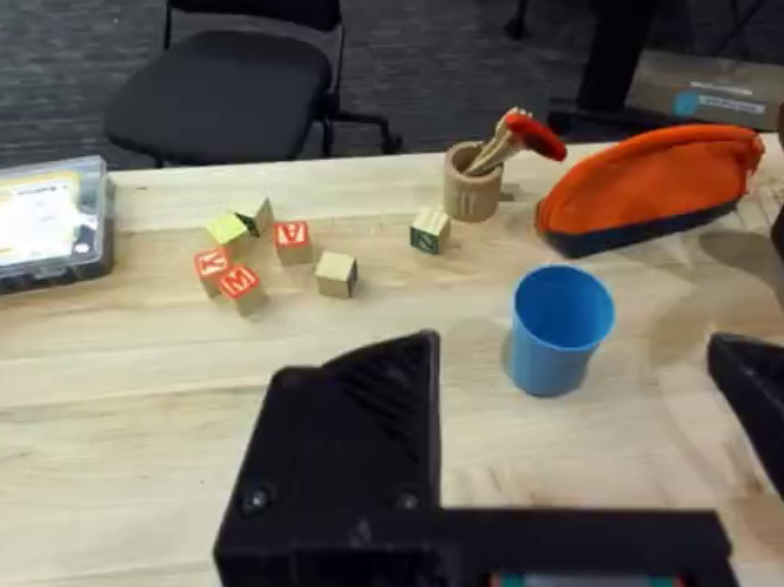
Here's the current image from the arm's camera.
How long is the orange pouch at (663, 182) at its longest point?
231 millimetres.
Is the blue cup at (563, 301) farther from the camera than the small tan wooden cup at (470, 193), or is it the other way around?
The small tan wooden cup.
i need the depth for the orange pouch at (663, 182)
586 millimetres.
